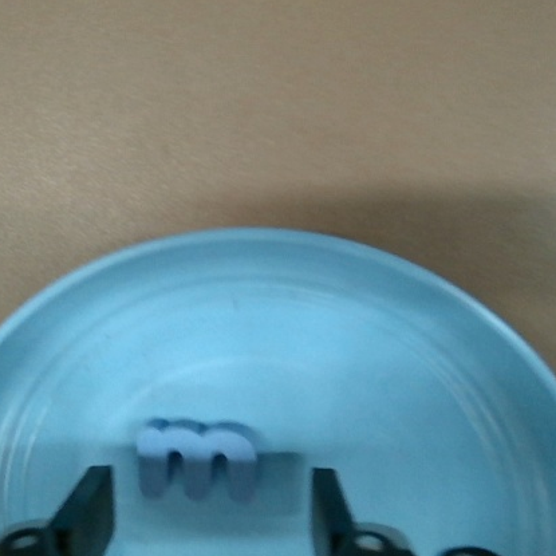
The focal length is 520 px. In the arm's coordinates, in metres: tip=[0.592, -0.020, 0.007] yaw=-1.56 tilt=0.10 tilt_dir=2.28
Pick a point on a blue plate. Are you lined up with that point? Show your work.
Blue plate: pixel (362, 367)
Going straight down, the gripper lands at: (213, 499)
Offset right in the picture ≈ 0.047 m
Offset up in the picture ≈ 0.045 m
Picture right, in the arm's axes = (cos(yaw), sin(yaw)) = (cos(-1.56), sin(-1.56)) = (0.011, -1.000)
Picture up, in the arm's axes = (-sin(yaw), cos(yaw)) = (1.000, 0.011)
Move = offset right × picture right + offset up × picture up = 0.047 × (0.011, -1.000) + 0.045 × (1.000, 0.011) = (0.046, -0.047) m
Target = tip + move = (0.592, -0.020) + (0.046, -0.047) = (0.638, -0.067) m
Length of the move = √(0.046² + (-0.047)²) = 0.066 m
Lined up (within 0.02 m)? 0.066 ≥ 0.02, so no
